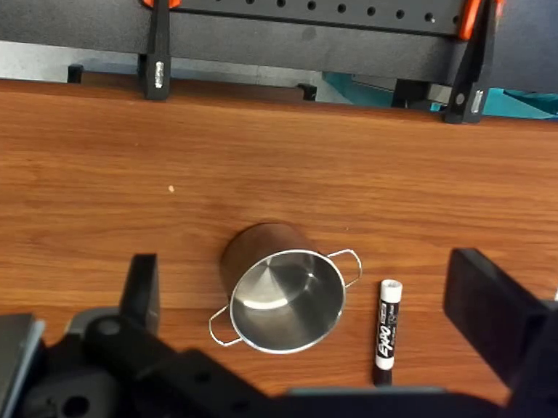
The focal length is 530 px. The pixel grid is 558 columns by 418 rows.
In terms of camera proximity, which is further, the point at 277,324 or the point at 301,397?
the point at 277,324

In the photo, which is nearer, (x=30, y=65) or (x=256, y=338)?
(x=256, y=338)

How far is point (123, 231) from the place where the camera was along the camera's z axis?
452 millimetres

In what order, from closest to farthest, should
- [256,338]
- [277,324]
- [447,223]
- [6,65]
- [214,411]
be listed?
[214,411], [256,338], [277,324], [447,223], [6,65]

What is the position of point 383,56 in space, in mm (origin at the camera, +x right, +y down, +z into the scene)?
(88, -129, 467)

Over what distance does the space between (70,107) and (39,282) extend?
0.516 feet

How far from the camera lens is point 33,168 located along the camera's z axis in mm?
415

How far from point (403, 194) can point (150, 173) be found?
0.234 m

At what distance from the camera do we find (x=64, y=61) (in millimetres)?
1077

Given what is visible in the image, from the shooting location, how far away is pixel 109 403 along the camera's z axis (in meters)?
0.112

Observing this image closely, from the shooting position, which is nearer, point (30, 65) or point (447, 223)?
point (447, 223)

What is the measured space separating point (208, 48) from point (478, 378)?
1.484 feet

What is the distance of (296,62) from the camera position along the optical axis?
451 millimetres

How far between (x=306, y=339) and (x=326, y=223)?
10.7 cm

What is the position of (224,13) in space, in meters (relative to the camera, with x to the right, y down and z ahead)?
(-0.043, -0.154, 0.416)

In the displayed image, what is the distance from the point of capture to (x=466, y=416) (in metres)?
0.095

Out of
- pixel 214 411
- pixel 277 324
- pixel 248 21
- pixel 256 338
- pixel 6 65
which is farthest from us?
pixel 6 65

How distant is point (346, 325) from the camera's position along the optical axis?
0.543 metres

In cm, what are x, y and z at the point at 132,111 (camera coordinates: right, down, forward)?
(-11.8, -7.9, 42.1)

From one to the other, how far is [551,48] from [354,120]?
7.32 inches

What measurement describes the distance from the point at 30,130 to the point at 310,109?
9.20 inches

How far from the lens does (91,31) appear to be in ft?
1.319

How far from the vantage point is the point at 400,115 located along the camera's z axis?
492 mm
